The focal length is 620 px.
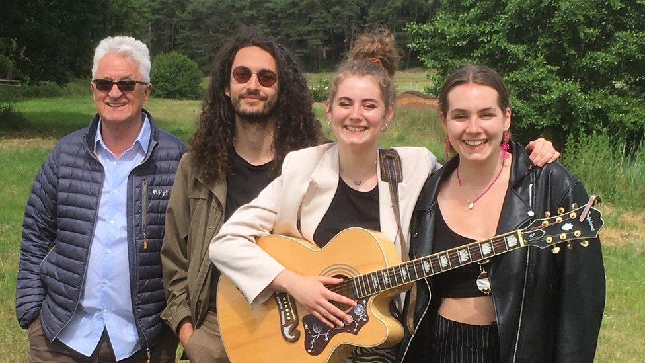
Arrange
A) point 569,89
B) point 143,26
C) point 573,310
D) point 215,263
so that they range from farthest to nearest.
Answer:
point 143,26
point 569,89
point 215,263
point 573,310

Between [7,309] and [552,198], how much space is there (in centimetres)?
502

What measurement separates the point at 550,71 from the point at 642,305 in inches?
337

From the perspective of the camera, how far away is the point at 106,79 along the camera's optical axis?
3.16 metres

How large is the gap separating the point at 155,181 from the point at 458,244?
5.20 feet

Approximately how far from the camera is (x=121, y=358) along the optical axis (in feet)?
10.1

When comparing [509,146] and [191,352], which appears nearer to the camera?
[509,146]

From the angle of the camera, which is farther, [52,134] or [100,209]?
[52,134]

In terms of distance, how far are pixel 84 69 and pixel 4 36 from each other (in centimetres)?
300

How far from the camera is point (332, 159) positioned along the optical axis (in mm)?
2988

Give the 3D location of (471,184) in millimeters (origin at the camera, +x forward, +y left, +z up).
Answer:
(2633, -631, -11)

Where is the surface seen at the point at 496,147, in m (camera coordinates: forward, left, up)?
(2.54, -0.71, 0.14)

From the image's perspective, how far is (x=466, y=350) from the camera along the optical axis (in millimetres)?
2514

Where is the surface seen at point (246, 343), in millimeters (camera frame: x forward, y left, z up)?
(3096, 377, -806)

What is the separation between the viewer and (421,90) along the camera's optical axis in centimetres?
3500

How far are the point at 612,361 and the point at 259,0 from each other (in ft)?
255

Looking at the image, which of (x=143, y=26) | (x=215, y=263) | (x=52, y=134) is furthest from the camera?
(x=143, y=26)

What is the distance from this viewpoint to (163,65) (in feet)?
152

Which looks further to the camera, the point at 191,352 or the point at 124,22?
the point at 124,22

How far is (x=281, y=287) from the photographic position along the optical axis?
9.66 ft

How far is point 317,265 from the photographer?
292 centimetres

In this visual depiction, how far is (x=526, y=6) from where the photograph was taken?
1376 cm

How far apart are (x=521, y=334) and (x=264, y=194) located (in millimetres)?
1344
